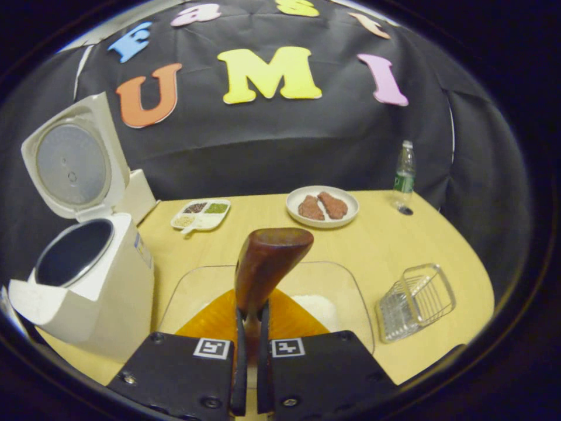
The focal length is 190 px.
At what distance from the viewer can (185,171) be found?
0.65 metres

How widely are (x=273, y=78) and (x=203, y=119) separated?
320mm

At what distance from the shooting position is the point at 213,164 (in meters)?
0.65

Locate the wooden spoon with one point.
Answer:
(265, 266)

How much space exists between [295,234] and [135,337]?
25.8 cm

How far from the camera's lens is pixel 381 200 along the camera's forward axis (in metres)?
0.55

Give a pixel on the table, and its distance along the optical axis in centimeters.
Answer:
(388, 240), 38.4 centimeters

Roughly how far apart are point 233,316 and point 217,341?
33mm

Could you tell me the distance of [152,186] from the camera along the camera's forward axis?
648 millimetres

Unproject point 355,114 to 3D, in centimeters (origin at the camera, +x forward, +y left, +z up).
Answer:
(58.8, -30.2, 41.1)

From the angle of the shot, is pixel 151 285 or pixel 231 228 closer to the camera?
pixel 151 285

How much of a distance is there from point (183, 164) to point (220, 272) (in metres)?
0.52

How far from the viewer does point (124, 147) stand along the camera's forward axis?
0.55 m

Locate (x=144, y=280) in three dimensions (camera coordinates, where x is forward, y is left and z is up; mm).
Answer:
(219, 212, -130)

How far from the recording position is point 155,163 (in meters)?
0.61

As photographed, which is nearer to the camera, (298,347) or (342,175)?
(298,347)

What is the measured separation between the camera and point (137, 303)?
0.574 feet

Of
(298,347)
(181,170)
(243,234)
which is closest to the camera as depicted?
(298,347)

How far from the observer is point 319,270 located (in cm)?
32.6
